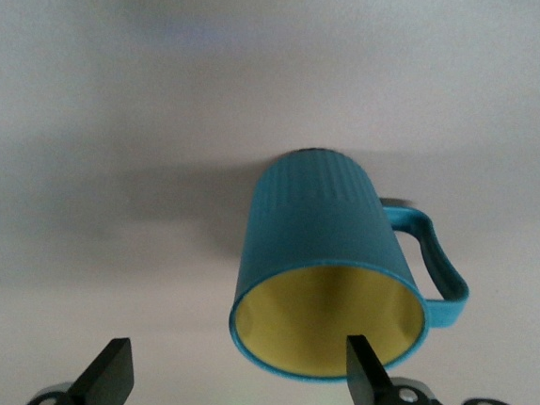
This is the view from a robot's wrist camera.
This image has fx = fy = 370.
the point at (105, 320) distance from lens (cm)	30
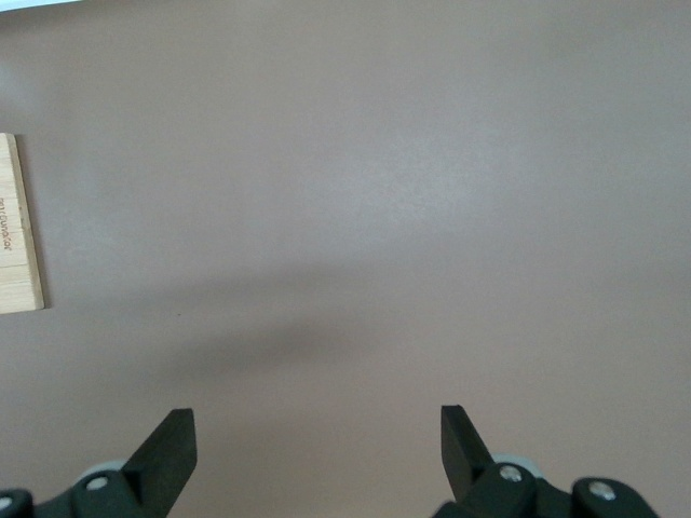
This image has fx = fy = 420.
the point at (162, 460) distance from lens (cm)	12
